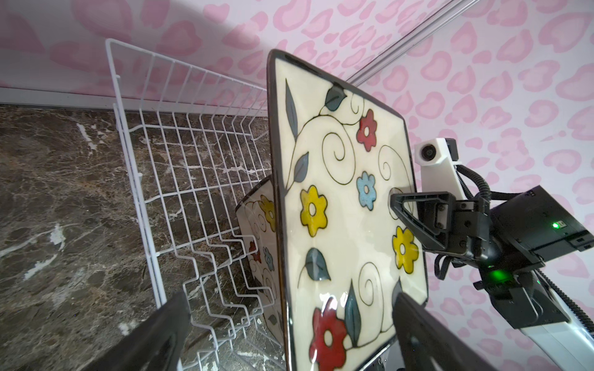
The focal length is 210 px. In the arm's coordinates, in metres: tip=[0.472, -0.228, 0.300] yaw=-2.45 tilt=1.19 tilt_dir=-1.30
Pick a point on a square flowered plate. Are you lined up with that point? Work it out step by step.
Square flowered plate: at (351, 257)
Where the gripper would land if lowered vertically: (130, 313)
Gap right in the picture ≈ 0.082 m
Gap up in the picture ≈ 0.035 m
Picture right, in the arm's axes = (cos(yaw), sin(yaw)) = (cos(-2.45), sin(-2.45)) = (-0.770, -0.638)
Picture up, in the arm's axes = (-sin(yaw), cos(yaw)) = (0.638, -0.770)
Move = gap right × picture right + gap up × picture up = 0.082 × (-0.770, -0.638) + 0.035 × (0.638, -0.770) = (-0.041, -0.079) m
New position = tip + move = (0.472, -0.228) + (-0.041, -0.079) = (0.431, -0.307) m
Distance to move = √((-0.041)² + (-0.079)²) = 0.089 m
Lined up (within 0.02 m)? 0.089 ≥ 0.02, so no
